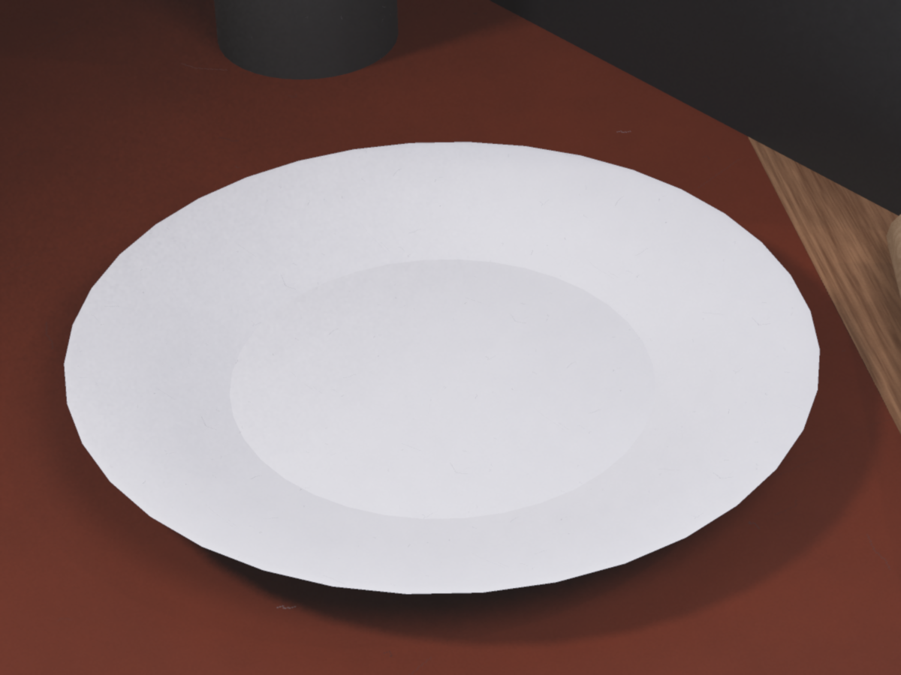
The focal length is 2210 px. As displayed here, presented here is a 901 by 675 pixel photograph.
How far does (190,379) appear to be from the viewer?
72.4 cm

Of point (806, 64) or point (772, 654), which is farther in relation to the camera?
point (806, 64)

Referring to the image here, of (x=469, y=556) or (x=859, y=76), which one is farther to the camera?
(x=859, y=76)

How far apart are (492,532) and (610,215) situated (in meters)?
0.169

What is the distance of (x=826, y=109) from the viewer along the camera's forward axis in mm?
817

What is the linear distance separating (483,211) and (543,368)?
0.087 metres

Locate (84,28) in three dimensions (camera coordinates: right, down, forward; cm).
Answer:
(-15.5, -13.1, 93.6)

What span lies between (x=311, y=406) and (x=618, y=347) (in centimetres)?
10.6

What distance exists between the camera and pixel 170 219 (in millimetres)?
778

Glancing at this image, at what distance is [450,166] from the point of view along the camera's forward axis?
809 millimetres

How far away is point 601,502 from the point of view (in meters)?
0.670

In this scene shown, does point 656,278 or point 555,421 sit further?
point 656,278

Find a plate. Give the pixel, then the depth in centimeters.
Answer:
(441, 367), 73.4 centimeters

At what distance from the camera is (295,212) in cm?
79.2

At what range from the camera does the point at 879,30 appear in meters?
0.779

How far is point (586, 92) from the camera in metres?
0.886

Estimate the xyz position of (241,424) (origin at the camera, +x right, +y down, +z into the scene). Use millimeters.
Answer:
(-67, 28, 711)

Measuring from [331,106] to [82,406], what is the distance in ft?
0.755
